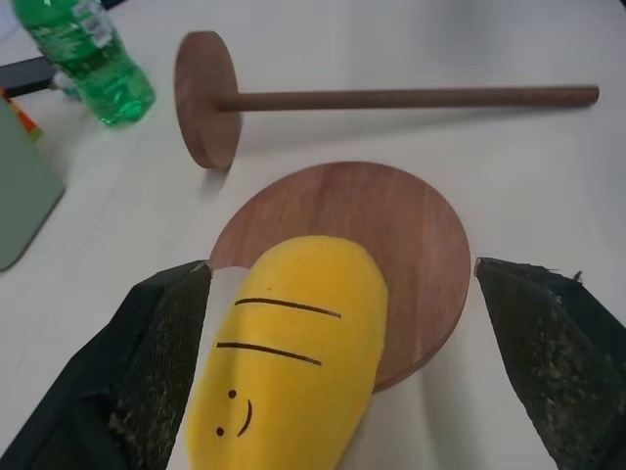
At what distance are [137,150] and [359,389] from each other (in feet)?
0.965

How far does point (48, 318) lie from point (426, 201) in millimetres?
249

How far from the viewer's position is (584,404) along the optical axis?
6.4 centimetres

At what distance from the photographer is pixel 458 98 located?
240 millimetres

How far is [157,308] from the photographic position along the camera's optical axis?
0.070m

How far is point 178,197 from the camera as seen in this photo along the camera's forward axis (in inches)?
11.19

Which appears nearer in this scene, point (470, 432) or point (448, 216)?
point (470, 432)

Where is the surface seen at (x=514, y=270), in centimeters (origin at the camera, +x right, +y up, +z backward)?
(4.6, -0.8, -8.8)

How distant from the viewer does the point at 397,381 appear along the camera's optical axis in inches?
6.73

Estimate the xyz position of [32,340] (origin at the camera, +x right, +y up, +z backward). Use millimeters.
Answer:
(-177, -66, -241)

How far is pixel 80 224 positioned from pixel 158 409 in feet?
0.903

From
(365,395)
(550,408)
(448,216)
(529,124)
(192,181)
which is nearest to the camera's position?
(550,408)

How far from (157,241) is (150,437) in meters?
0.214

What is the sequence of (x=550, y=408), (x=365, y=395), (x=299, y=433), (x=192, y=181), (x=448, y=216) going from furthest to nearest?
(x=192, y=181) > (x=448, y=216) > (x=365, y=395) > (x=299, y=433) > (x=550, y=408)

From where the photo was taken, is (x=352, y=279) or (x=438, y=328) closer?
(x=352, y=279)

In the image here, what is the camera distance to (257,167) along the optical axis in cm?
28.0

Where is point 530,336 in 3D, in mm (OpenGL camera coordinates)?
(45, -20, -78)

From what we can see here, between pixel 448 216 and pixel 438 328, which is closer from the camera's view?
pixel 438 328

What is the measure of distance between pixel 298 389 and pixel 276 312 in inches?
1.02

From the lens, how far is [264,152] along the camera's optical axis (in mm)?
289

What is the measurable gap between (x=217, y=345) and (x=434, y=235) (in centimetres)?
12.5

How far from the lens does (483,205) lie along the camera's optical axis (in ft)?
0.711

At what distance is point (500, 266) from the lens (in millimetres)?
93
